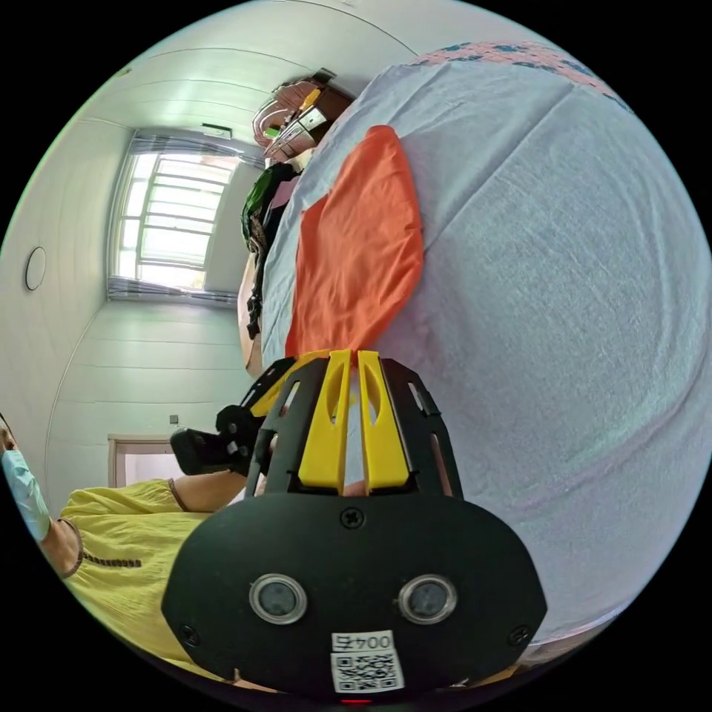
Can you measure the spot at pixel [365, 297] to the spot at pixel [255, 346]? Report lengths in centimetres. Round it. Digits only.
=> 151
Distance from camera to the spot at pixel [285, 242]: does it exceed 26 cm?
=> yes
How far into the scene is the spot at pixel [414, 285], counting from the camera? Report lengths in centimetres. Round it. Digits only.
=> 18
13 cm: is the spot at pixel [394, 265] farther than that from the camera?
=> yes
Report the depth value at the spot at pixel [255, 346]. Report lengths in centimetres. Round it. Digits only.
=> 151
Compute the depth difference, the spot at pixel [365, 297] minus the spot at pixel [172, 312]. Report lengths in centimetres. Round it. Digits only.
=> -181
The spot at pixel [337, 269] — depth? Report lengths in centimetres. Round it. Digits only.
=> 27
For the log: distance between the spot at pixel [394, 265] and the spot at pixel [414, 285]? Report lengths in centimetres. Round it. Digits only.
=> 3
